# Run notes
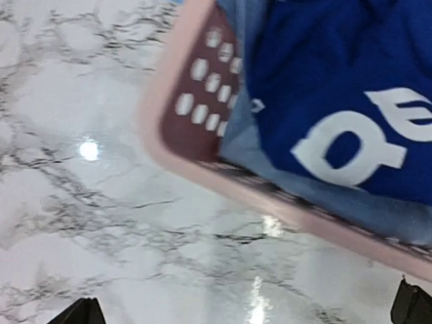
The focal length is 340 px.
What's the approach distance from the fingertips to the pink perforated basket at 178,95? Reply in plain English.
That'd be 5.3 cm.
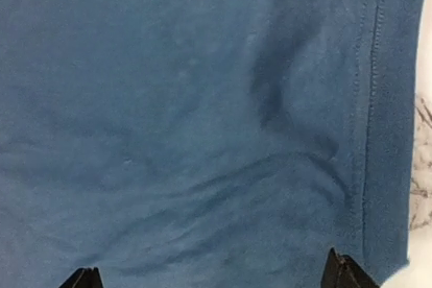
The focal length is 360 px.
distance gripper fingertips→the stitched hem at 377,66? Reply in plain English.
Distance is 11.1 cm.
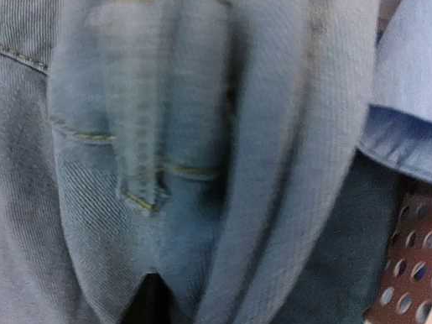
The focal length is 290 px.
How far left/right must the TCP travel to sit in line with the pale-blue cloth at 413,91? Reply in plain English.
Roughly 8.7 cm to the right.
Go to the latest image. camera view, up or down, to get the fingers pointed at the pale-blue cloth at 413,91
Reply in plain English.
Looks like up.
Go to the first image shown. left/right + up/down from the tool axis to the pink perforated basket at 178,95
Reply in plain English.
You'd go 2.2 cm to the left and 5.4 cm up.
